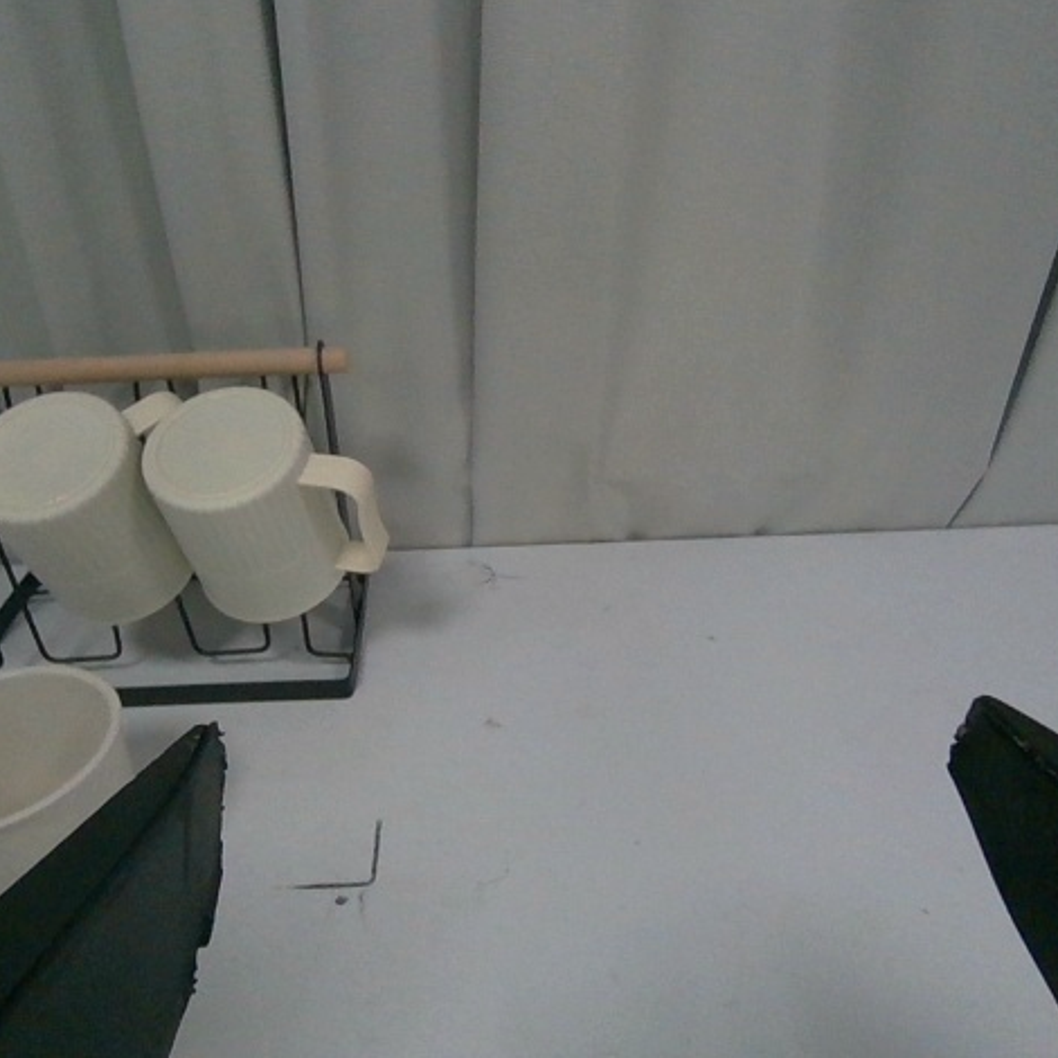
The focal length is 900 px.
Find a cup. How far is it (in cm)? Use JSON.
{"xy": [237, 478], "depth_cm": 39.2}
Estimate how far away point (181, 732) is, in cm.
47.1
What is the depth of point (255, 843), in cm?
40.6
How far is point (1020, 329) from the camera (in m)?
0.524
